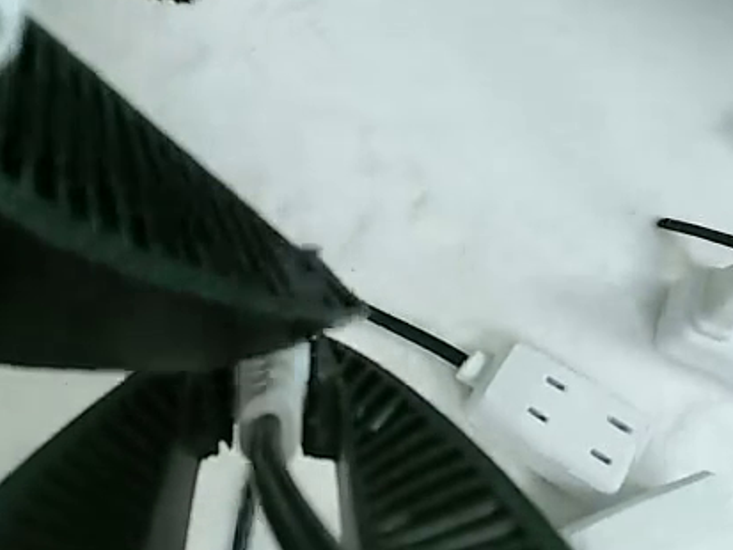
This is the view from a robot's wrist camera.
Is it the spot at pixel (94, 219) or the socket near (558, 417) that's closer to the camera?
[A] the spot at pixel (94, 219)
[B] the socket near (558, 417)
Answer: A
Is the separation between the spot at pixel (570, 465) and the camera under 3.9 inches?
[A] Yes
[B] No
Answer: B
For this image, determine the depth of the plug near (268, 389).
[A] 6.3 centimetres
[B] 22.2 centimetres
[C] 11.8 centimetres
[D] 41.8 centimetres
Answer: C
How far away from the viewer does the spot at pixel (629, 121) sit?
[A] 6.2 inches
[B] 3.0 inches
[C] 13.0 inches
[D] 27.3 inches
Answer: C
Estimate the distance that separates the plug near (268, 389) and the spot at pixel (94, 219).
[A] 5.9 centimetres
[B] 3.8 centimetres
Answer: A
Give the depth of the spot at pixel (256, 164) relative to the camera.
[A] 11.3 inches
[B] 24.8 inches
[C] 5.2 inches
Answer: A
